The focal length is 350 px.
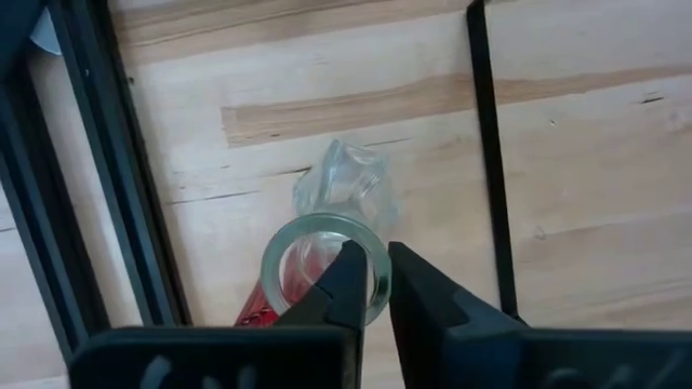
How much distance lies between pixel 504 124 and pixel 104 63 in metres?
0.232

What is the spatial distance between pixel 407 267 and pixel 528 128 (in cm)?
17.4

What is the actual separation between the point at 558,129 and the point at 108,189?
27.2 cm

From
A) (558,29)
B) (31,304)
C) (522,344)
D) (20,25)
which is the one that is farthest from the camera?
(31,304)

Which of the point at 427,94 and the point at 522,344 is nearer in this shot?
the point at 522,344

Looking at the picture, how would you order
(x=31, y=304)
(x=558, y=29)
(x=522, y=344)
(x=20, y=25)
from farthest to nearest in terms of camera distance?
(x=31, y=304), (x=558, y=29), (x=20, y=25), (x=522, y=344)

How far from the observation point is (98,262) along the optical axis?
22.5 cm

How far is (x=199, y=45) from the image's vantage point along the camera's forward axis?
0.661 feet

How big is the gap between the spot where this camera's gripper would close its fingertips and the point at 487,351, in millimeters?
65

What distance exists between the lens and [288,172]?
217 mm

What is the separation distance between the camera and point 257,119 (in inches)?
8.28

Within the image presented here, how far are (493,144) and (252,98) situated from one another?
0.150 m

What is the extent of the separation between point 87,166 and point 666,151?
36.5 cm

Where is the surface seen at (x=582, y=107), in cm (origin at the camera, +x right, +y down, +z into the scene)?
(14.5, -5.6, 21.4)

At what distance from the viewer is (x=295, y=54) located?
0.669 ft

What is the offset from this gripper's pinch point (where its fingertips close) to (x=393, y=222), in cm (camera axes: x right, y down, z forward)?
(1.8, -0.3, 11.6)

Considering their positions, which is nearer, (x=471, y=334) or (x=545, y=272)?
(x=471, y=334)

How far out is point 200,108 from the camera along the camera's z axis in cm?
20.8

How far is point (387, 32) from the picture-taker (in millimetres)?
203

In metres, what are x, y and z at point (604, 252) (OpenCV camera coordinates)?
(0.173, 0.037, 0.234)

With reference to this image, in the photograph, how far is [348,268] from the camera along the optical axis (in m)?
0.084

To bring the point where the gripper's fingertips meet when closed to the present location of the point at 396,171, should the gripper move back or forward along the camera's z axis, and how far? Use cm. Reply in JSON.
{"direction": "forward", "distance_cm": 11.0}

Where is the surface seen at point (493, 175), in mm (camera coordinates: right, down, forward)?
(92, -14, 221)

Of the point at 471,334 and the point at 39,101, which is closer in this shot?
the point at 471,334

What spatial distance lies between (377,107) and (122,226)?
16.6cm

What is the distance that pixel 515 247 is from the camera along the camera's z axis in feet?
0.759

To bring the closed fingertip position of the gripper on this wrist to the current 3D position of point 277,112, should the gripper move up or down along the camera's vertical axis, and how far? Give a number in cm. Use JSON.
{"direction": "up", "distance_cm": 7.0}
